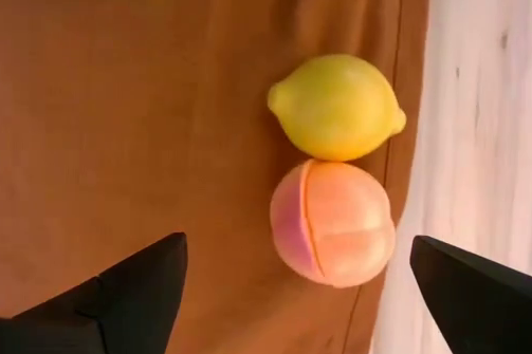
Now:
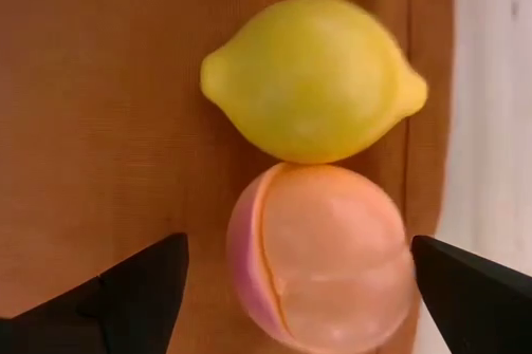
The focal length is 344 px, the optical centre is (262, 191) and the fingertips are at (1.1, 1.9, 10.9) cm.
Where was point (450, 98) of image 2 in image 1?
[416, 128]
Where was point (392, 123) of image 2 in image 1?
[385, 140]
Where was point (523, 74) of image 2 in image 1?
[461, 115]
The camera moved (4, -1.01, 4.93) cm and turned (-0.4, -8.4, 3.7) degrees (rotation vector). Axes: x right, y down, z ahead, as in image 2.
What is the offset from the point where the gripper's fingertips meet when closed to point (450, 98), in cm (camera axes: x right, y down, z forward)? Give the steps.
Same point in image 1: (416, 128)
Lens distortion: small
With the camera's turn undone = (416, 128) rotated by (0.4, 8.4, -3.7) degrees = (477, 108)
Shift in x = 477 − 450 = 27 px
Pixels from centre = 477 − 262 = 215 px
Depth = (focal length × move right − pixels from centre × move ahead) ÷ shift = (344 × 4 − 215 × 4.93) ÷ 27 = (1376 − 1059.95) ÷ 27 = 316.05 ÷ 27 = 11.7 cm
Right of the camera = (x − centre x) × depth ÷ focal length = (450 − 262) × 11.7 ÷ 344 = 6.4 cm
Down from the camera = (y − centre y) × depth ÷ focal length = (98 − 191) × 11.7 ÷ 344 = -3.2 cm
Offset = (right, down, depth) − fingertips = (6.4, -3.2, 11.7) − (1.1, 1.9, 10.9) = (5.3, -5.1, 0.8) cm
Would the fingertips close on that exact spot? no
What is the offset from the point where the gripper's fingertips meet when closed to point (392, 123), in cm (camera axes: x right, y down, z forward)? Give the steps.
Same point in image 1: (385, 140)
Lens distortion: small
With the camera's turn undone = (385, 140) rotated by (0.4, 8.4, -3.7) degrees = (442, 124)
Shift in x = 442 − 392 = 50 px
Pixels from centre = 442 − 262 = 180 px
Depth = (focal length × move right − pixels from centre × move ahead) ÷ shift = (344 × 4 − 180 × 4.93) ÷ 50 = (1376 − 887.4) ÷ 50 = 488.6 ÷ 50 = 9.8 cm
Right of the camera = (x − centre x) × depth ÷ focal length = (392 − 262) × 9.8 ÷ 344 = 3.7 cm
Down from the camera = (y − centre y) × depth ÷ focal length = (123 − 191) × 9.8 ÷ 344 = -1.9 cm
Offset = (right, down, depth) − fingertips = (3.7, -1.9, 9.8) − (1.1, 1.9, 10.9) = (2.6, -3.8, -1.1) cm
Would the fingertips close on that exact spot? no
